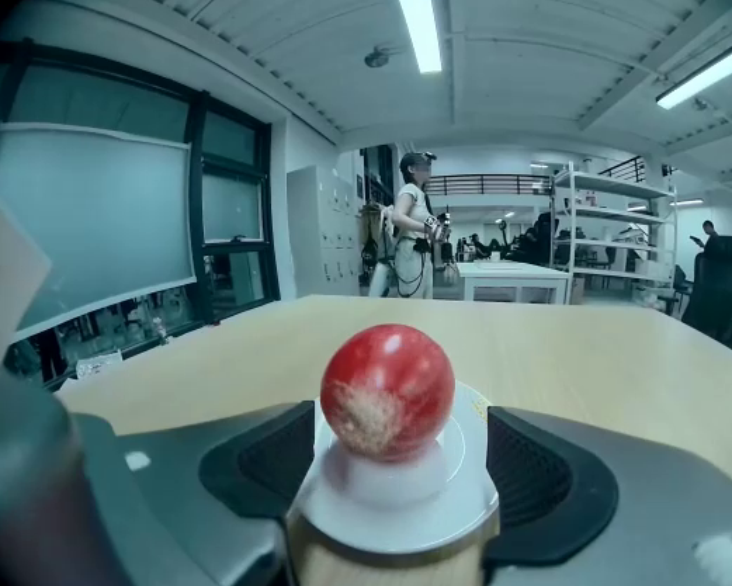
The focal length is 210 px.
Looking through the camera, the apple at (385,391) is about ninety-three millimetres away.
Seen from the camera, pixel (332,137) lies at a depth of two thousand eight hundred thirty-five millimetres.
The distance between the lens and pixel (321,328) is three hundred eighty-nine millimetres.
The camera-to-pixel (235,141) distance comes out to one thousand nine hundred thirty-seven millimetres.
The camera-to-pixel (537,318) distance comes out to three hundred sixteen millimetres.
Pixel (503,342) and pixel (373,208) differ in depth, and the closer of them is pixel (503,342).
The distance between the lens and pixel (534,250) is two thousand seven hundred thirty-seven millimetres.
